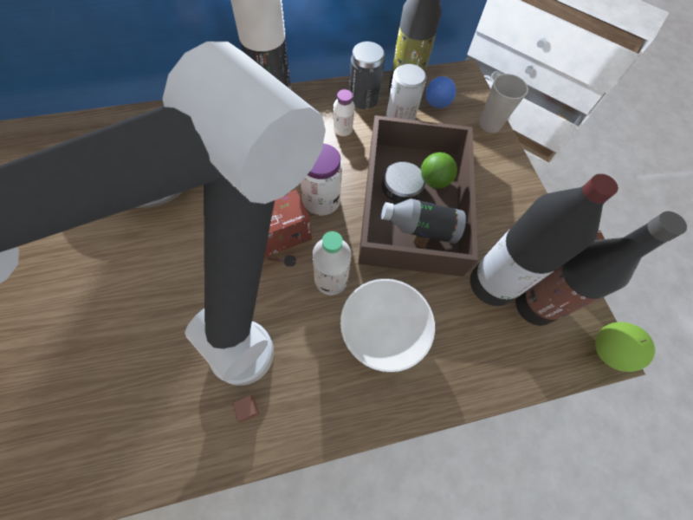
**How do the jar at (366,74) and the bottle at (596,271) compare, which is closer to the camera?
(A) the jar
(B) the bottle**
B

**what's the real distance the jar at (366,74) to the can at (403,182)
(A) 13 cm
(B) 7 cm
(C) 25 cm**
C

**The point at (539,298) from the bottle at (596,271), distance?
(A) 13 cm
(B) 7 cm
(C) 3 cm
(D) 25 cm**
A

